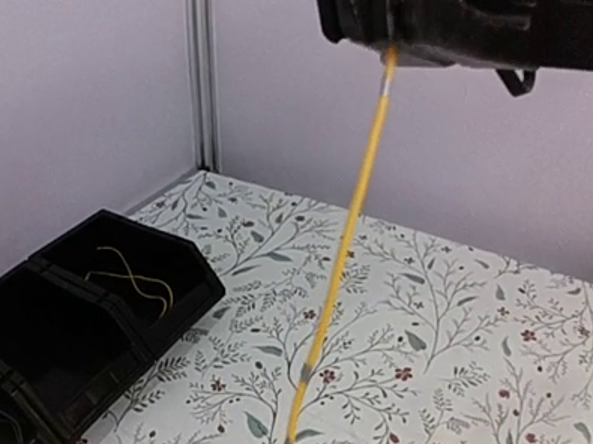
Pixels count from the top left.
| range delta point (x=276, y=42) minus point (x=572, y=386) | 28cm |
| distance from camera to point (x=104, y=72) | 65cm |
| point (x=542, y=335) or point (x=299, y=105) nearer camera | point (x=542, y=335) |
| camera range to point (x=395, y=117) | 71cm |
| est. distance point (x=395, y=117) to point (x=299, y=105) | 15cm |
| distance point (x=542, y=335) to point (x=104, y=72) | 65cm |
